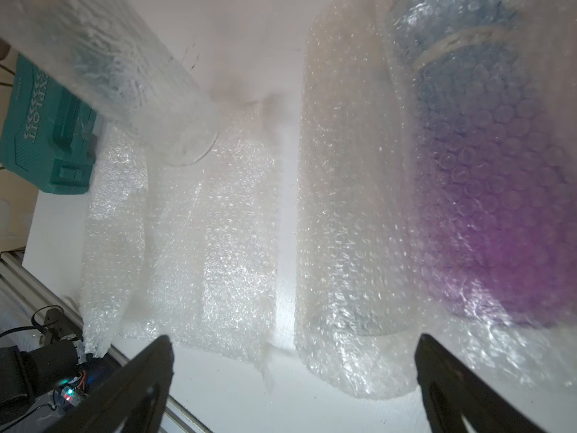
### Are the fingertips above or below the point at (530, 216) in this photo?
below

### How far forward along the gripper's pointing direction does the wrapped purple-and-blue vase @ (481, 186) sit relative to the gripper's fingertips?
approx. 3.1 in

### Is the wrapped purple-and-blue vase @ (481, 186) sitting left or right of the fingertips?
right

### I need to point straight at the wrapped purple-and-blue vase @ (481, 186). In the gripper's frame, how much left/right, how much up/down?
right by 4.7 in and up by 1.4 in

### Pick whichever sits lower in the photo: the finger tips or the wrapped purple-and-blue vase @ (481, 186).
the finger tips

